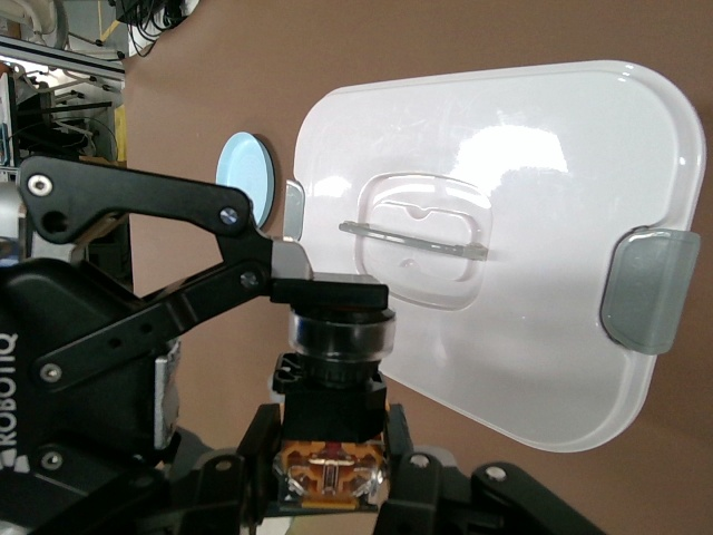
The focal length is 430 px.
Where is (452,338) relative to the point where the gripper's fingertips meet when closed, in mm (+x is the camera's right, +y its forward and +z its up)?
(78, 146, 10)

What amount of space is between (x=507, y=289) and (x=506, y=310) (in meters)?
0.014

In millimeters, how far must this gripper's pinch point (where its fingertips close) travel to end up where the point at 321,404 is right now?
40

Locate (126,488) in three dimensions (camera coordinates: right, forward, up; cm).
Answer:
(-5.7, 10.4, -5.3)

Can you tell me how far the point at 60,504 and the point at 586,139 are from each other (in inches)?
11.05

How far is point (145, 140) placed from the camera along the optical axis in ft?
3.746

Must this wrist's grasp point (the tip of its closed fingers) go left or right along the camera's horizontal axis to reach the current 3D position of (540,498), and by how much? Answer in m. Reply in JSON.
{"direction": "right", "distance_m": 0.053}

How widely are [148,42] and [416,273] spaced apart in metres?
1.069

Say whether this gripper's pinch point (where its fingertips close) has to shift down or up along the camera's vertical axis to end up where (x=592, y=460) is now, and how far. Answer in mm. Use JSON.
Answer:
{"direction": "down", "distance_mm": 116}

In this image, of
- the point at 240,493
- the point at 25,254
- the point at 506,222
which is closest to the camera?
the point at 240,493

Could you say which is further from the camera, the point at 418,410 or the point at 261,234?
the point at 418,410

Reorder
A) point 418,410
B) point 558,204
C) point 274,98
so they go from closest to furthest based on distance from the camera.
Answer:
point 558,204 → point 418,410 → point 274,98

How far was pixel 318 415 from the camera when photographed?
129 millimetres

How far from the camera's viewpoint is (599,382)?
0.240m

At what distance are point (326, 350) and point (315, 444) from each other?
3.0cm

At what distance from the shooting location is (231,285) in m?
0.139

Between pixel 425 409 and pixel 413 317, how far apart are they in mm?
236

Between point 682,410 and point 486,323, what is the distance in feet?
0.646

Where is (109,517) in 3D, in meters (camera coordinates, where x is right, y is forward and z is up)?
(-0.055, 0.094, -0.055)

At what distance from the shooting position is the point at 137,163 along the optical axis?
3.918 feet

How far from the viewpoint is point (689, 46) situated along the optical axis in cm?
32.5

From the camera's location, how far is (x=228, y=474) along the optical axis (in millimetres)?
111

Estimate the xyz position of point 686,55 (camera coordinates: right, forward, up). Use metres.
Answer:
(0.250, 0.326, 0.163)

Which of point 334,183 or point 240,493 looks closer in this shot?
point 240,493

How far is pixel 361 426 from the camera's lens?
13.0 cm

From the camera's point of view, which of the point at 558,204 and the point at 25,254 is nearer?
the point at 25,254

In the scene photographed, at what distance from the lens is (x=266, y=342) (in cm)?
75.9
